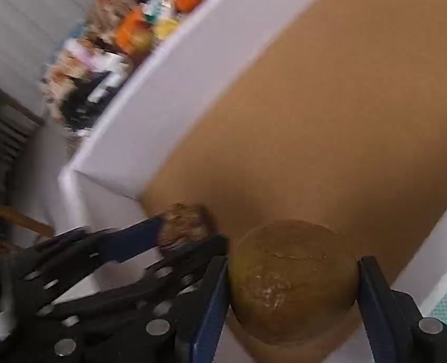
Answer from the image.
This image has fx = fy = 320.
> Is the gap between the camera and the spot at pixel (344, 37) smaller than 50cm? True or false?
true
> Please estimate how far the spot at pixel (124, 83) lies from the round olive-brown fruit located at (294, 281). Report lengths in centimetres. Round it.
62cm
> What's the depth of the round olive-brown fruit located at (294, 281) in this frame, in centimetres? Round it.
9cm
